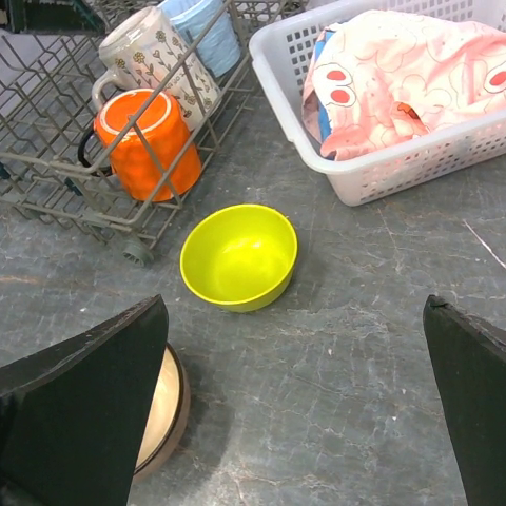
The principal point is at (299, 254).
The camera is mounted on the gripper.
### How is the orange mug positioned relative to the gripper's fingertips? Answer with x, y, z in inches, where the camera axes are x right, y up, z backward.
(-6.2, 3.9, -11.8)

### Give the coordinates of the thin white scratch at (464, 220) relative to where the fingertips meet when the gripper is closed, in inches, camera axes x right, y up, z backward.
(6.8, 2.0, -12.7)

